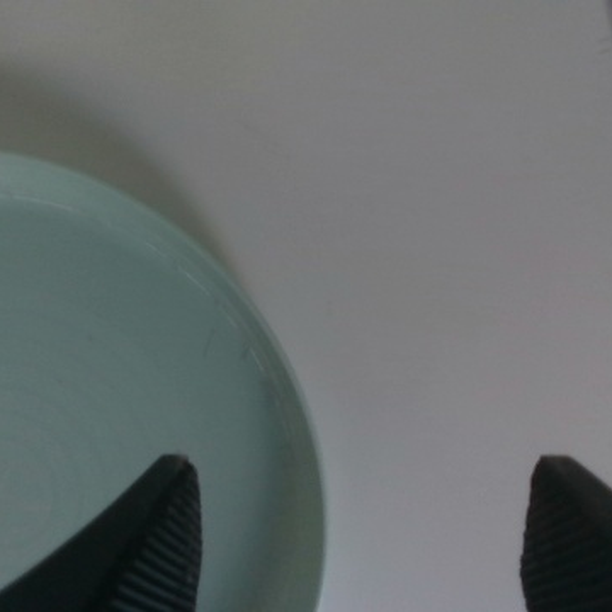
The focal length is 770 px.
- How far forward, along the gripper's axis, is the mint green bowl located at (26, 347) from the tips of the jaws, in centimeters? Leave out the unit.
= 9.0
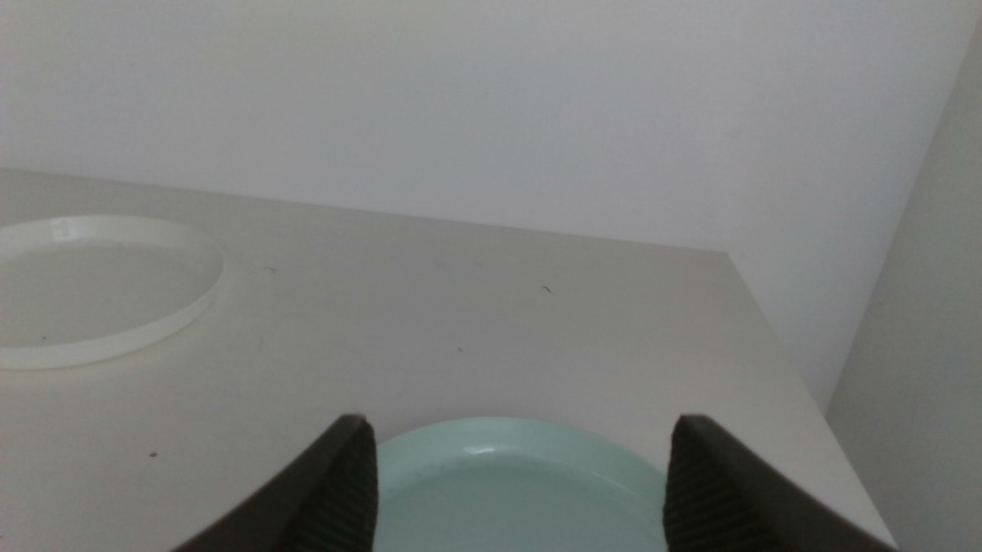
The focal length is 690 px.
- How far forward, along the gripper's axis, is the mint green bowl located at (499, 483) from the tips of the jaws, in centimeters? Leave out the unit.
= 18.6
